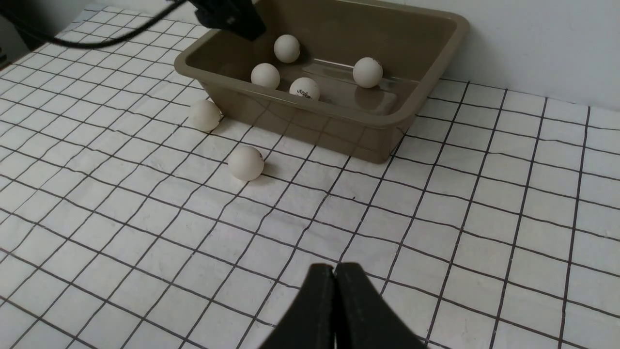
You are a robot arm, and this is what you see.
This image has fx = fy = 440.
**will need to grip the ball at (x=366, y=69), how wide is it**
4.0 cm

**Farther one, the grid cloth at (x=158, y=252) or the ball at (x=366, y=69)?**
The ball

